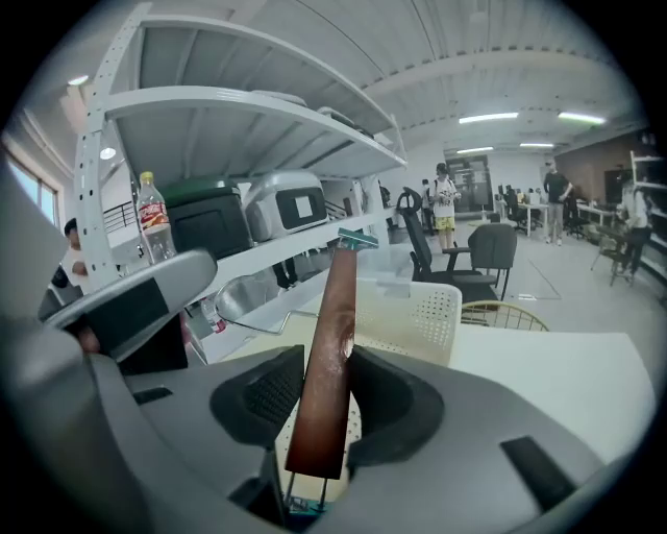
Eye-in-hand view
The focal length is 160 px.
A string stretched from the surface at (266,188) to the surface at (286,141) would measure 27 cm.
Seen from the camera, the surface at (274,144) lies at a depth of 55 cm.
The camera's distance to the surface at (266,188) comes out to 50 cm.
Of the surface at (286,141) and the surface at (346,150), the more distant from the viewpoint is the surface at (346,150).
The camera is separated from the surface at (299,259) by 369 cm.
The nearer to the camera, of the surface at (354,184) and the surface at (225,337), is the surface at (225,337).
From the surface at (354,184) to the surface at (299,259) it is 237 cm.
